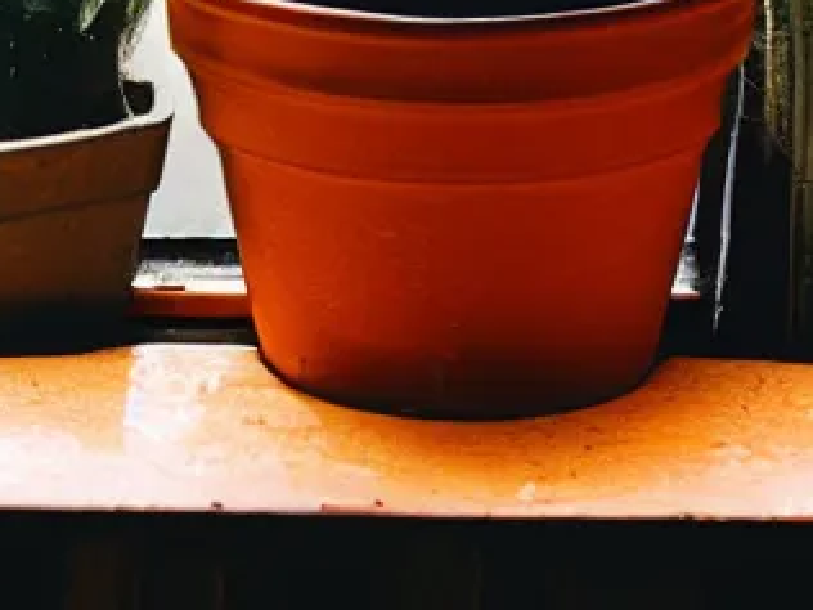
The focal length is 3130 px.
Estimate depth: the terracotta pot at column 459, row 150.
Somewhere near 673 millimeters.
